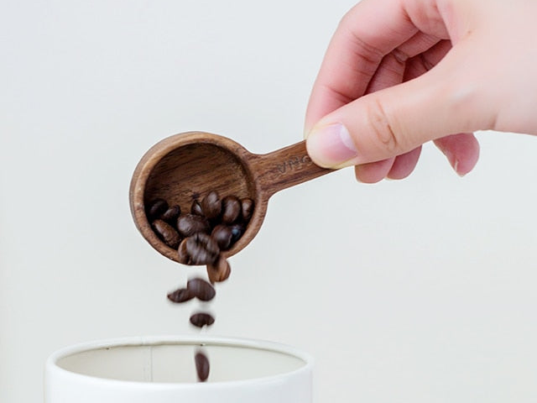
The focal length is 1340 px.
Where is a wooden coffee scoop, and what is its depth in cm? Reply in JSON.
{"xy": [213, 172], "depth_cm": 46.6}
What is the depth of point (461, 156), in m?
0.550
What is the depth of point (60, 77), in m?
0.670
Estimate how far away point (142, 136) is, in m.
0.671
